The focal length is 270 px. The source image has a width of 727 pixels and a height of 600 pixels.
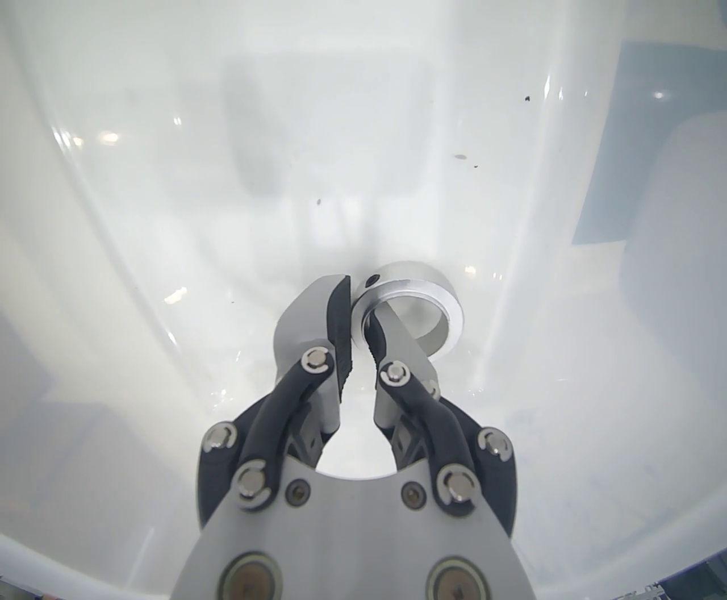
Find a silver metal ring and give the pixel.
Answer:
[412, 280]

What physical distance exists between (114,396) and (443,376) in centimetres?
20.5

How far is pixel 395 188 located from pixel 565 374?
0.473 ft

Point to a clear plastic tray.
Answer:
(546,170)

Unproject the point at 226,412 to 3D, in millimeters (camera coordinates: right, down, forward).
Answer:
(-82, 69, 171)

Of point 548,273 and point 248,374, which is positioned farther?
point 248,374

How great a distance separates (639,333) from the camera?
0.443 feet

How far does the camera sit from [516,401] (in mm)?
162

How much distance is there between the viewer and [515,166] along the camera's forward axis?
3.61 inches

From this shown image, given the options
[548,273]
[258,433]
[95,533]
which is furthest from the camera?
[95,533]

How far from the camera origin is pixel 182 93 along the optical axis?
81 millimetres

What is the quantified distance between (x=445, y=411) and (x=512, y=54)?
0.351ft

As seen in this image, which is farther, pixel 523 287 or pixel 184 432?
pixel 184 432

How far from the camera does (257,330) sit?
133 mm

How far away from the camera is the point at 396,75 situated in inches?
3.09

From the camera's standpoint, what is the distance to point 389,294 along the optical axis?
114mm

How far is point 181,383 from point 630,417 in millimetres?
309

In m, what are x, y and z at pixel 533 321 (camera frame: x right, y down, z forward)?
(0.086, 0.009, 0.129)

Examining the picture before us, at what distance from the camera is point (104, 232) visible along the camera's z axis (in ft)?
0.349
